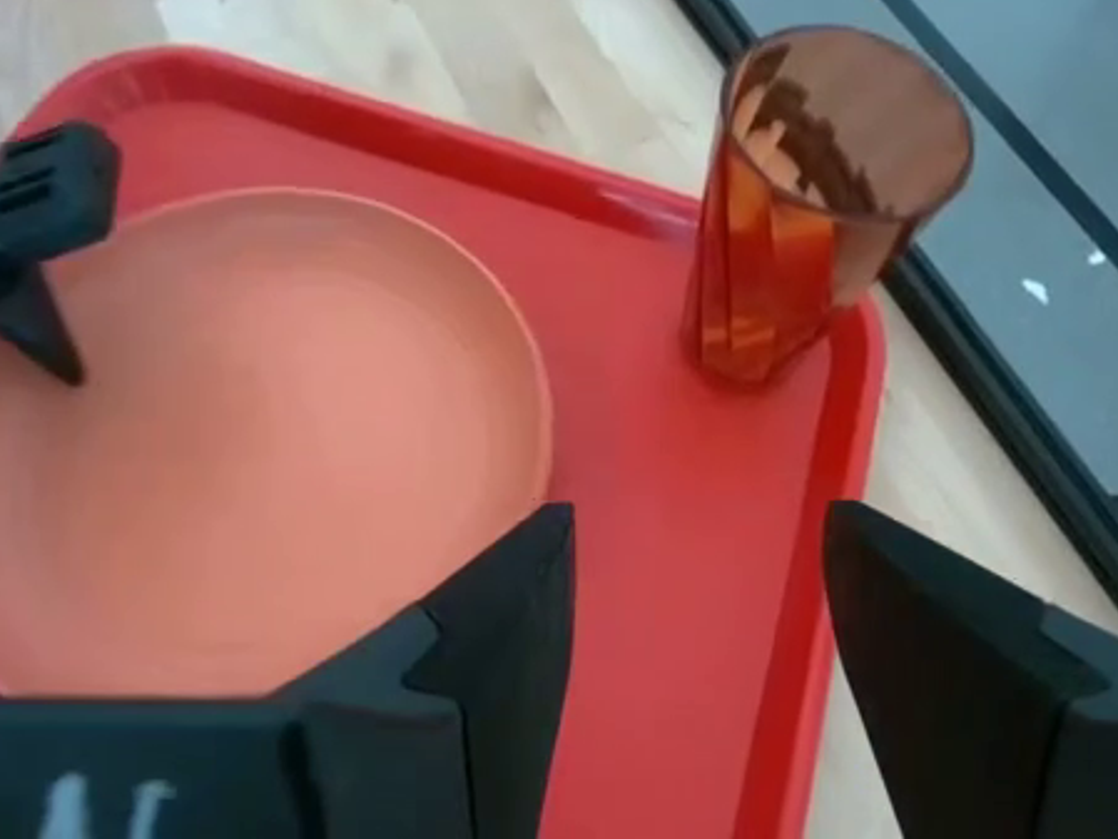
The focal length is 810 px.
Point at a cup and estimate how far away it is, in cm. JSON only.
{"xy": [845, 145], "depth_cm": 32.7}
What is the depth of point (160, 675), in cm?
31.1
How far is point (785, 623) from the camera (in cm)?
35.4
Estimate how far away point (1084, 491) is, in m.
0.386
